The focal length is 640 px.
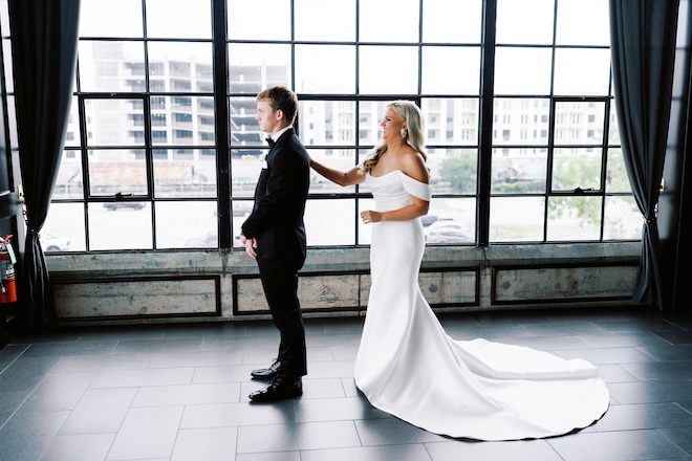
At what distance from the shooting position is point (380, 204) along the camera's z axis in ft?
12.3

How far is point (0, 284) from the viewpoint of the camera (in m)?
4.36

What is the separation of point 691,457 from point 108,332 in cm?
392

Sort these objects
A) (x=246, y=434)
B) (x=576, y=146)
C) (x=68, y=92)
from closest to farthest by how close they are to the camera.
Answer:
(x=246, y=434) < (x=68, y=92) < (x=576, y=146)

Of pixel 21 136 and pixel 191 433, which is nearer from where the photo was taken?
pixel 191 433

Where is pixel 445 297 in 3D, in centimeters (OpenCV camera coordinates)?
(84, 56, 542)

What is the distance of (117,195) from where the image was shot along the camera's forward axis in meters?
5.02

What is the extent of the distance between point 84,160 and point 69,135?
0.22 m

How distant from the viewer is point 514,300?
18.1 feet

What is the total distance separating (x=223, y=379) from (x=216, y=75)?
7.81ft

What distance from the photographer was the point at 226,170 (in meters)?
5.11

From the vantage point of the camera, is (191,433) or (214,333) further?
(214,333)

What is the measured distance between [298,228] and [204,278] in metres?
1.79

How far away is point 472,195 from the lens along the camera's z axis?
17.9ft

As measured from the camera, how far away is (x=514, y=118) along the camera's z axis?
5422mm

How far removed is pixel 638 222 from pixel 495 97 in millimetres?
1740

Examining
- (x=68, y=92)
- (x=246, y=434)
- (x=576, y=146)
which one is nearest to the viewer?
(x=246, y=434)

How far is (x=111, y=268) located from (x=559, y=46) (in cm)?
407

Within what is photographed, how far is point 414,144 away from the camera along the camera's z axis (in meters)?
3.65

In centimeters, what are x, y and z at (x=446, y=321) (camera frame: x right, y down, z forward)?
(81, 74, 521)

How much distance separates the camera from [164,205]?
511 cm

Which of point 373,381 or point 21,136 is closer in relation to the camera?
point 373,381

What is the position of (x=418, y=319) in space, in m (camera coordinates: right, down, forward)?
(0.41, 0.50, 3.65)
